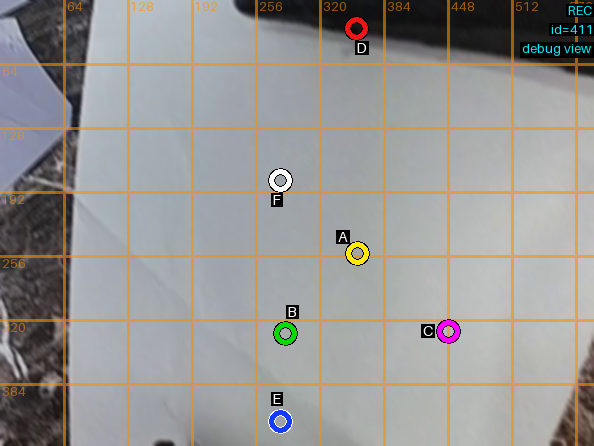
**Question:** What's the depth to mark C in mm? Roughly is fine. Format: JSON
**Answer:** {"value_mm": 60}

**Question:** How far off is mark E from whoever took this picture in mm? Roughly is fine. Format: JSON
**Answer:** {"value_mm": 81}

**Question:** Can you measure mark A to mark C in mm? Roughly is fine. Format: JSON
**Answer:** {"value_mm": 14}

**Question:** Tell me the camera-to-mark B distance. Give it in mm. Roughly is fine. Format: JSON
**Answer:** {"value_mm": 78}

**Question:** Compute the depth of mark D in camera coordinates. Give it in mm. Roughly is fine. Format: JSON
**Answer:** {"value_mm": 62}

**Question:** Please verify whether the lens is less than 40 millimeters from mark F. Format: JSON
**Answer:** {"value": false}

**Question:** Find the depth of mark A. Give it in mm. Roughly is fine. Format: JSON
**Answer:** {"value_mm": 68}

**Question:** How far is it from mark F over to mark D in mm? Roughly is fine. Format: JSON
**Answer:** {"value_mm": 23}

